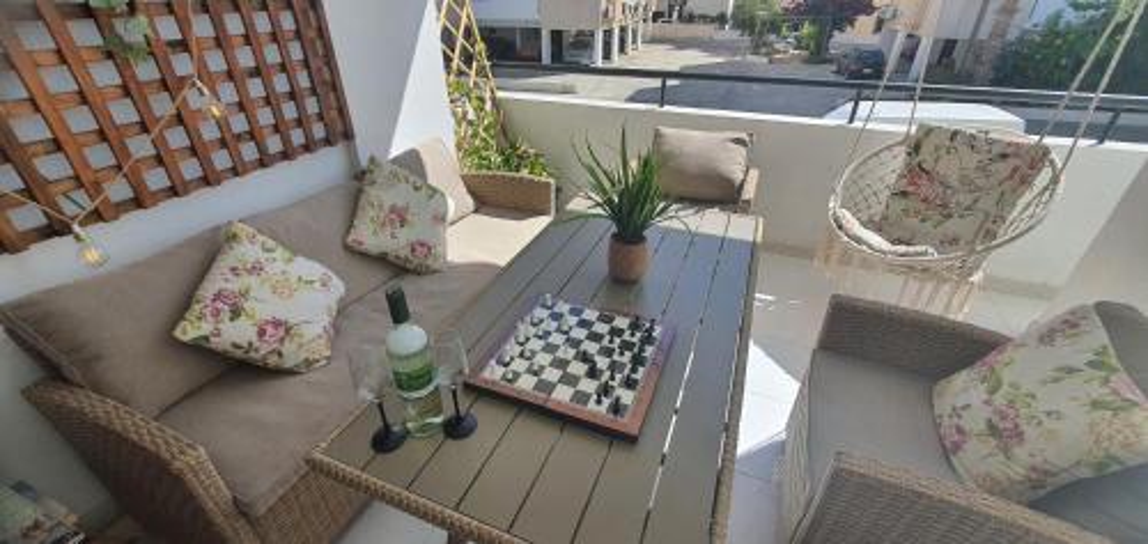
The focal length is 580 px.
real length of the wine glass near (453, 382): 0.22 meters
gripper opening for the green wine bottle near (412, 368): 0.08 meters
the small decorative cushion near (265, 304) physical width: 0.37 meters
length estimate for the green wine bottle near (412, 368): 0.29 meters
depth at the beige seat cushion near (327, 398): 1.52 meters
